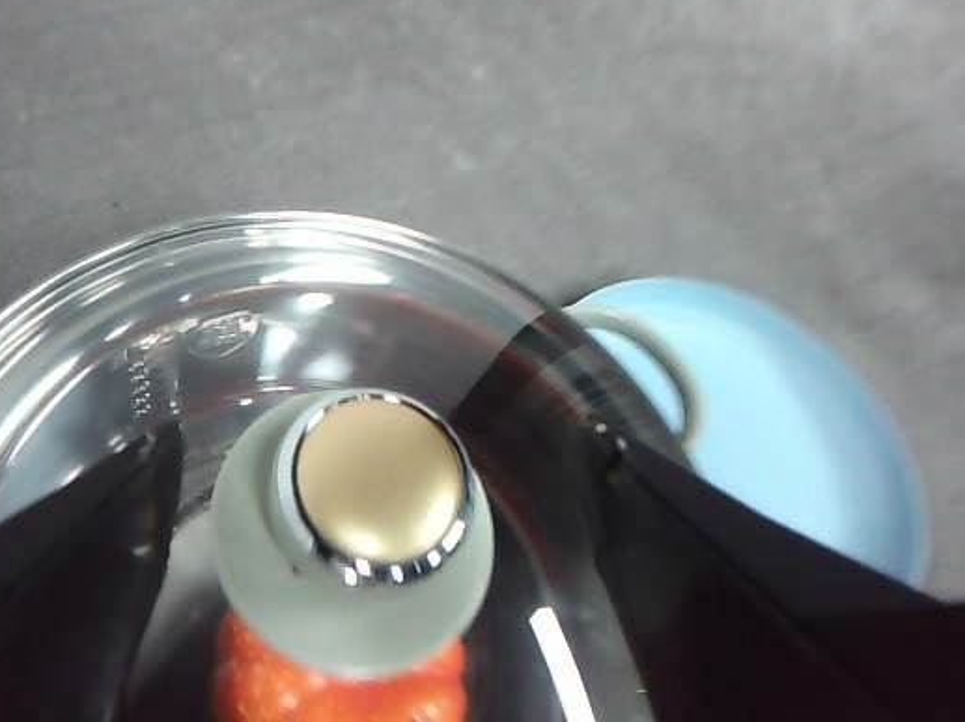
**Question:** Up or down: which image direction moves the gripper away from the small squat orange-red pumpkin seen at (x=262, y=685)?
**Answer:** Up.

**Question:** Would the small squat orange-red pumpkin seen at (x=262, y=685) need to be nudged right or left to be horizontally centred in the image?
**Answer:** Right.

**Question:** In the image, is the small squat orange-red pumpkin seen at (x=262, y=685) down or up with respect to the lid seen at (x=402, y=403)?
**Answer:** Down.

